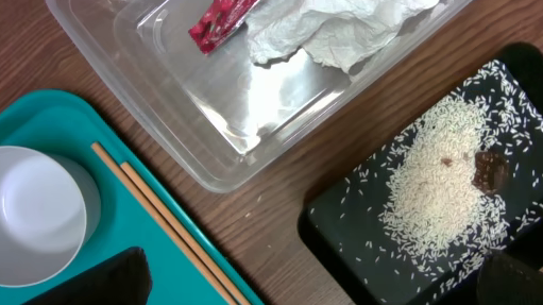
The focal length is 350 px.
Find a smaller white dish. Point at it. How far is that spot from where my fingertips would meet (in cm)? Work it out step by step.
Where the fingertips would meet: at (311, 268), depth ≈ 9.5 cm
Smaller white dish: at (37, 200), depth ≈ 32.4 cm
Ahead = object depth - fingertip depth = 32.4 - 9.5 = 22.9 cm
Right of the fingertips ≈ -26.1 cm
Down from the fingertips ≈ 2.1 cm
Total distance = √(ahead² + right² + down²) = √(22.9² + (-26.1)² + 2.1²) = 34.8 cm
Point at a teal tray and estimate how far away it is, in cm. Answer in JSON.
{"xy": [50, 122], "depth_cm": 32.4}
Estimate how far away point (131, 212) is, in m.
0.336
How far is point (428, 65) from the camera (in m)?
0.341
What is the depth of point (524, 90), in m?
0.344
